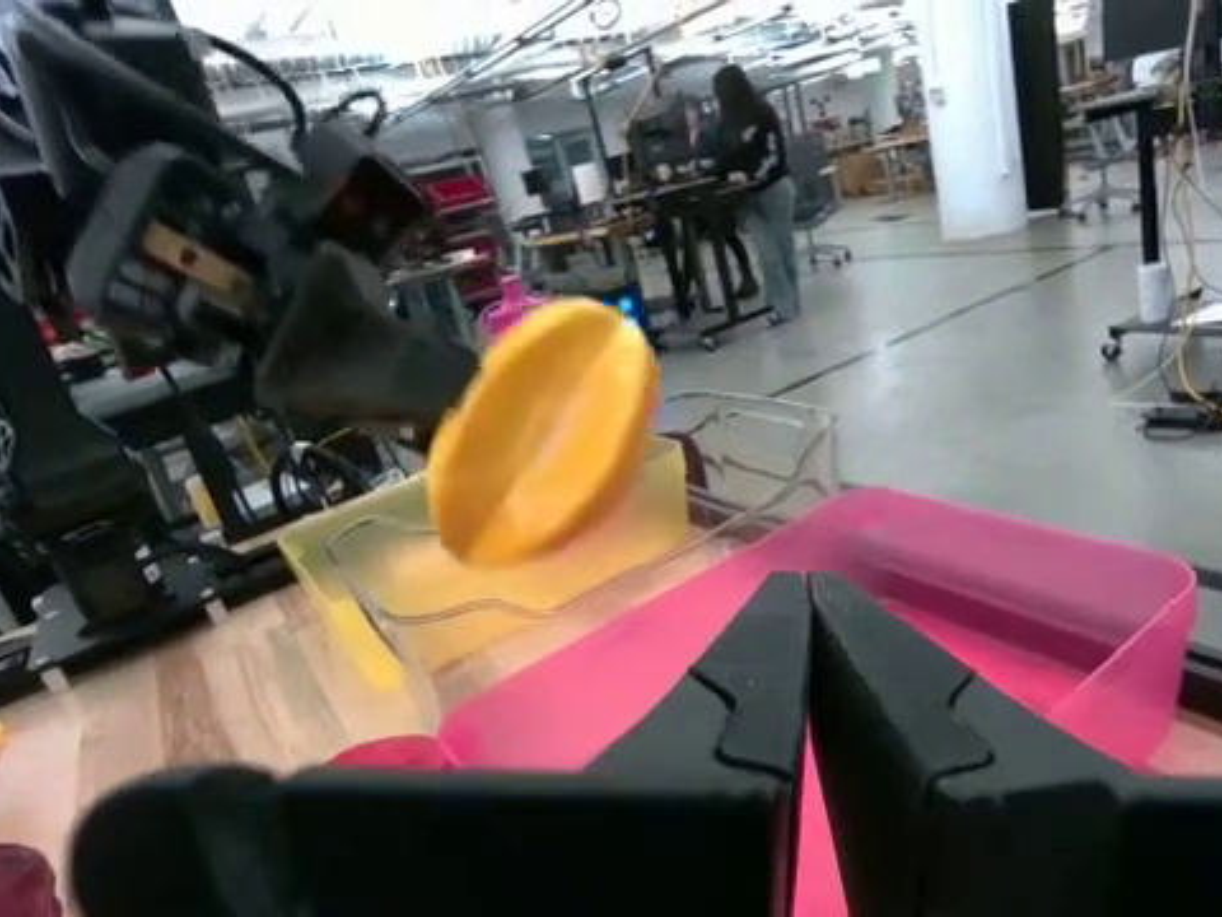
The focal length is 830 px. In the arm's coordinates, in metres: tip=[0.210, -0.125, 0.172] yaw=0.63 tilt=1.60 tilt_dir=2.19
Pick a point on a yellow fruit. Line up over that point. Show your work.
Yellow fruit: at (543, 426)
Spot straight below the gripper: below the picture
Gap right in the picture: about -0.078 m
Gap up in the picture: about 0.178 m
Picture right, in the arm's axes = (cos(yaw), sin(yaw)) = (cos(0.63), sin(0.63)) = (0.808, 0.589)
Picture up, in the arm's axes = (-sin(yaw), cos(yaw)) = (-0.589, 0.808)
Move = gap right * picture right + gap up * picture up = -0.078 * (0.808, 0.589) + 0.178 * (-0.589, 0.808) = (-0.168, 0.098) m
Target = tip + move = (0.210, -0.125) + (-0.168, 0.098) = (0.042, -0.027) m
Distance to move = sqrt((-0.168)^2 + 0.098^2) = 0.194 m
Already lined up (within 0.02 m)? 0.194 >= 0.02, so no
